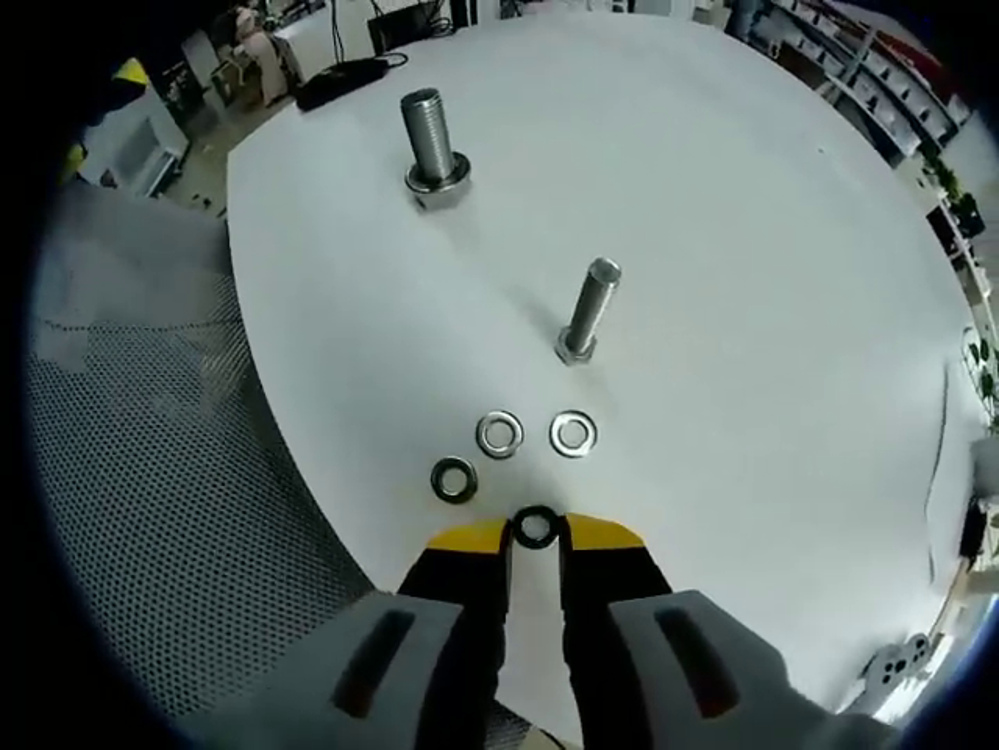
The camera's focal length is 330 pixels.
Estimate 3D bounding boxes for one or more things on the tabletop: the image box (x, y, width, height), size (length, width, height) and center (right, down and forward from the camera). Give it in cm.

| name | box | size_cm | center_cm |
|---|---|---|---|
| silver metal bolt | [556, 258, 65, 108] | [1.4, 1.4, 6.0] | [3.0, -1.8, 11.0] |

